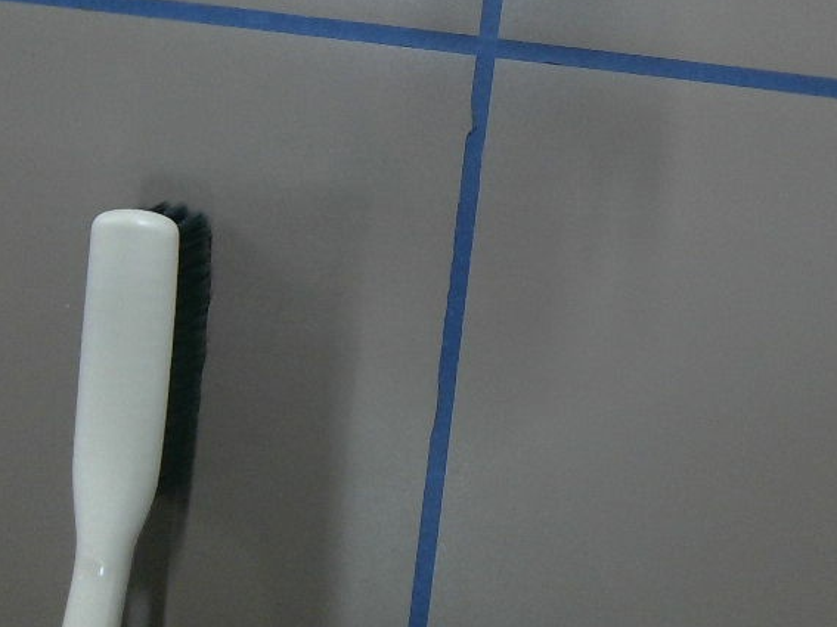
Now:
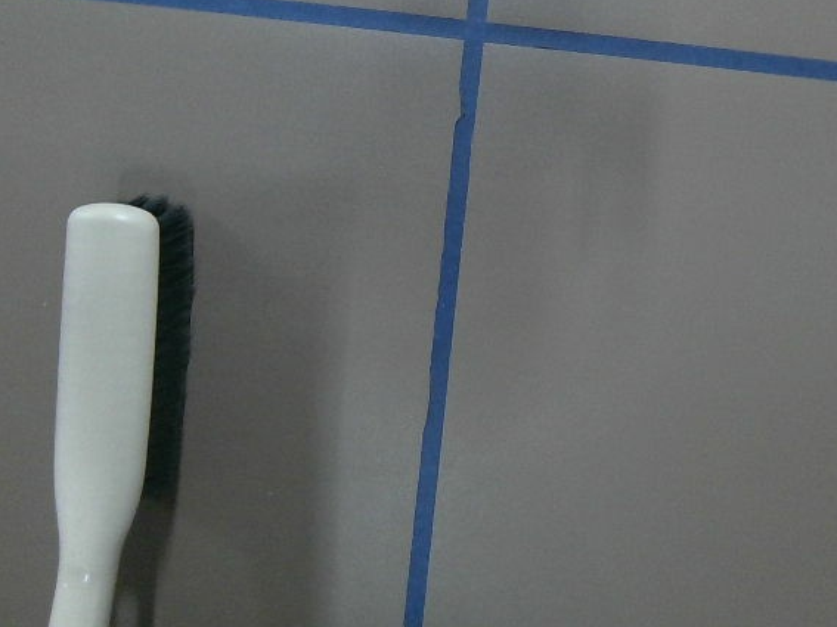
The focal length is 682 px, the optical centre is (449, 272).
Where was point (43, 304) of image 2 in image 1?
[65, 306]
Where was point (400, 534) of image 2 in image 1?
[407, 538]
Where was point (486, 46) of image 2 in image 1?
[497, 62]
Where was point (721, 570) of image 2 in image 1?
[723, 581]
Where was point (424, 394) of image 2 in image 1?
[432, 400]
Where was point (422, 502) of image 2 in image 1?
[429, 506]
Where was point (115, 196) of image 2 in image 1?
[137, 203]
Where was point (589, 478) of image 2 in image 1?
[593, 487]
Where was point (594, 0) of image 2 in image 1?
[603, 18]
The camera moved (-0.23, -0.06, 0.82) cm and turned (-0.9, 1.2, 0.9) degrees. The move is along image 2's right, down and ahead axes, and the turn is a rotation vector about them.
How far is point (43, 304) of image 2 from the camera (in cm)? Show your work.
In image 1: (65, 306)
Lens distortion: small
Without the rotation = (65, 306) rotated by (0.9, -1.2, -0.9) degrees = (47, 302)
Parallax in x = 47 − 43 = 4 px, too small to triangulate
Depth ≈ 34.4 cm
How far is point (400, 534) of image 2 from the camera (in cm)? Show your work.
In image 1: (407, 538)
Lens distortion: small
Without the rotation = (407, 538) rotated by (0.9, -1.2, -0.9) degrees = (397, 527)
Parallax in y = 527 − 534 = -7 px, too small to triangulate
Depth ≈ 35.4 cm
